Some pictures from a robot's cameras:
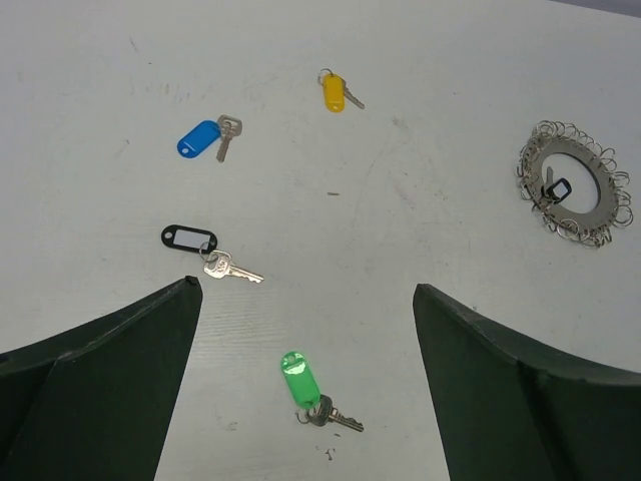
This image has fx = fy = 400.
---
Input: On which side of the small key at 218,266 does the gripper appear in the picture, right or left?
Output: right
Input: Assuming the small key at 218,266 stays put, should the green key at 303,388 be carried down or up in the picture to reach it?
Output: up
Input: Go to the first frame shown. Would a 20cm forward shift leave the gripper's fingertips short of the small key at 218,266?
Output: Nope.
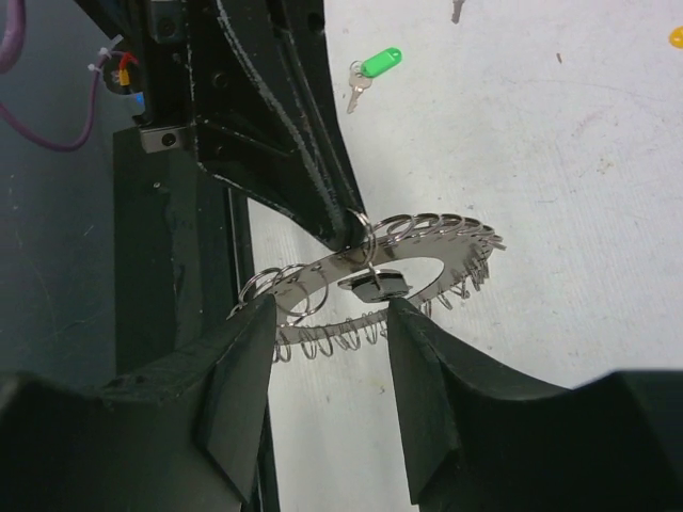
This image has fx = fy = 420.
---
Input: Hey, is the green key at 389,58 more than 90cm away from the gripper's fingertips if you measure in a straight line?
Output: Nope.
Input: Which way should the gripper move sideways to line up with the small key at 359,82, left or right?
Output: right
